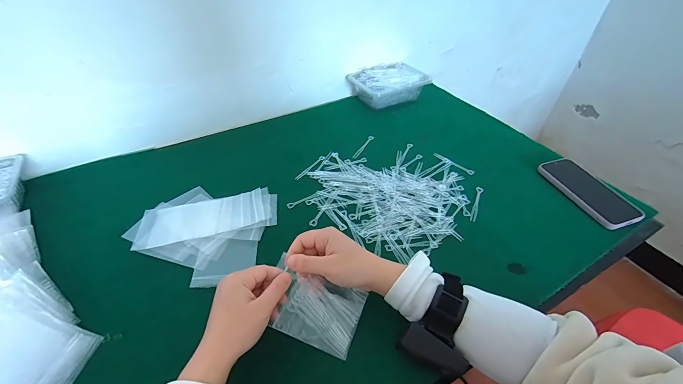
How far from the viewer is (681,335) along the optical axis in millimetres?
656

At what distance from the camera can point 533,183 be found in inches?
22.28

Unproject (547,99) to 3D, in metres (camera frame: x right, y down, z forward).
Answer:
(0.858, -0.385, 1.290)

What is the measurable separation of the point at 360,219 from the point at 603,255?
364 millimetres

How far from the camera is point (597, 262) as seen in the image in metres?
0.450

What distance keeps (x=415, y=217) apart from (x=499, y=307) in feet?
0.609

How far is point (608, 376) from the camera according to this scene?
0.246m

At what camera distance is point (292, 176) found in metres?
0.577

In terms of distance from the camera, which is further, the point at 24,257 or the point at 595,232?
the point at 595,232

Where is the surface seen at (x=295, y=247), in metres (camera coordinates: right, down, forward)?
(-0.057, 0.069, 0.384)

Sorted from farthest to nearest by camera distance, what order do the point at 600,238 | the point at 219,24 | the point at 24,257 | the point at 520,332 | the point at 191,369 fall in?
1. the point at 219,24
2. the point at 600,238
3. the point at 24,257
4. the point at 520,332
5. the point at 191,369

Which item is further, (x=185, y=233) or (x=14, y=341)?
(x=185, y=233)

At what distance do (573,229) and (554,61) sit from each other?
0.927 m

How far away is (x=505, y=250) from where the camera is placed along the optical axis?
1.489 feet

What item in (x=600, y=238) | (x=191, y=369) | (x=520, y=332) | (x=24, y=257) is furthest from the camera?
(x=600, y=238)

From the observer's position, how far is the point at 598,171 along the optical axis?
1.364m

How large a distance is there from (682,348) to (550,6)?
90.8 cm

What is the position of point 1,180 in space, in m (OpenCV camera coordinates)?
(-0.523, -0.018, 0.477)

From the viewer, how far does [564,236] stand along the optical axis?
47.5cm

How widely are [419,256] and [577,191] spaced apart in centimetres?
34.7

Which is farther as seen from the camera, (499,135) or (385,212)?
(499,135)

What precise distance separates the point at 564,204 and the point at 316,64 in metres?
0.573

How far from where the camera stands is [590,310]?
1.153 metres
